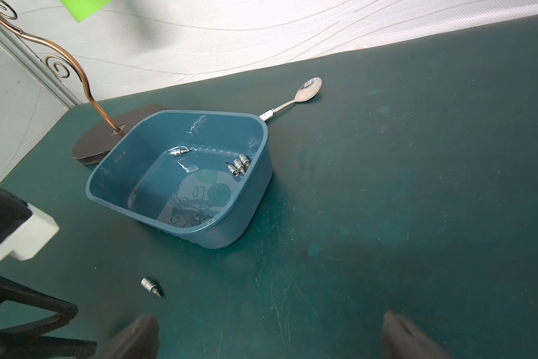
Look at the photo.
Input: How far forward, along the gripper's axis, is the box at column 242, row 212 from the tips of the jaws? Use centimeters. Format: JSON
Output: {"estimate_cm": 16.7}
Input: Which side would I find the box on relative to my fingers, left or right? Format: JSON
Output: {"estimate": "left"}
